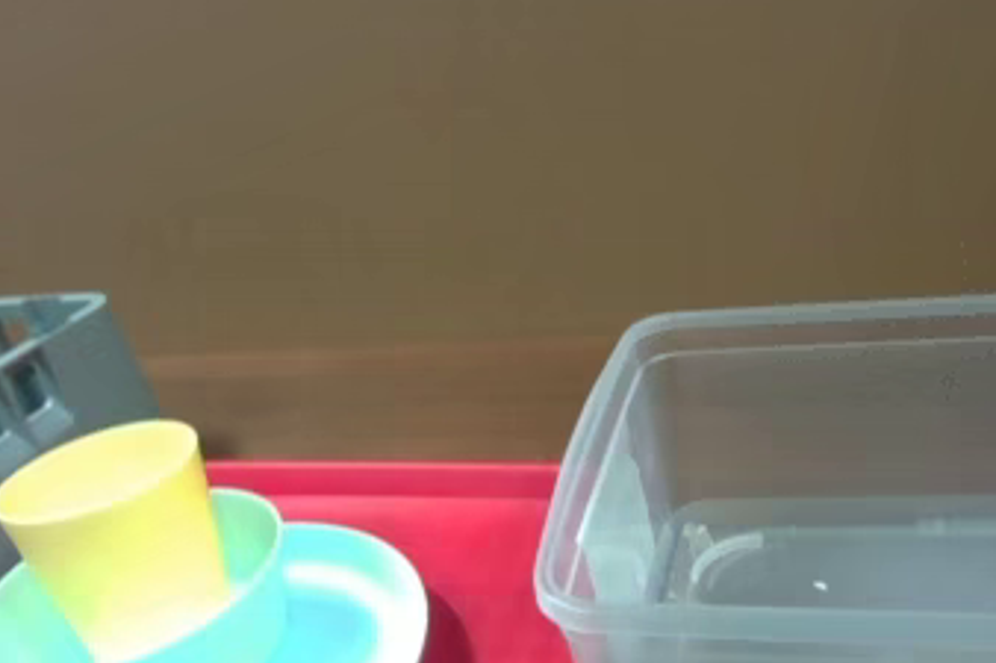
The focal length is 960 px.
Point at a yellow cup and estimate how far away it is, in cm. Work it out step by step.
Position in the image: (101, 508)
Opposite edges: (40, 578), (208, 500)
Apparent size = sqrt((208 - 40)^2 + (578 - 500)^2) = 185 px
Actual size: about 6.5 cm
Depth = focal length * actual size / apparent size = 960 * 6.5 / 185 = 33.7 cm
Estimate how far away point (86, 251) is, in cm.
70.5
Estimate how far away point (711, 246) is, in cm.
59.6
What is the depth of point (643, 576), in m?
0.35
